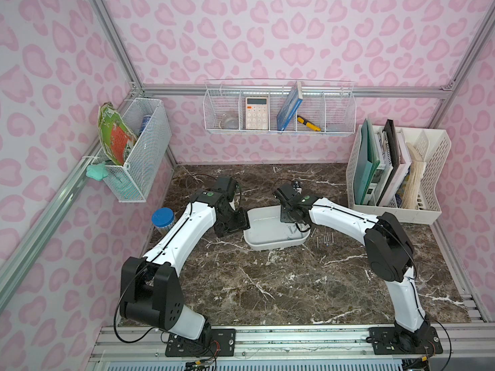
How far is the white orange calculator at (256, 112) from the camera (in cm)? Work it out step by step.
Actual size ~ 12.5 cm
Edges: (256, 96), (256, 129)
Apparent size = 129 - 96 = 33 px
Focal length ~ 250 px
Depth = focal length * actual size / apparent size = 250 * 12.5 / 33 = 94.7 cm
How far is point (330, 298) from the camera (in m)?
0.832
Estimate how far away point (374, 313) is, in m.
0.803
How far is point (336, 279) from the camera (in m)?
0.869
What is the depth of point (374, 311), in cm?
80.6
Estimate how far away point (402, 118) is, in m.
1.096
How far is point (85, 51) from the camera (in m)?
0.728
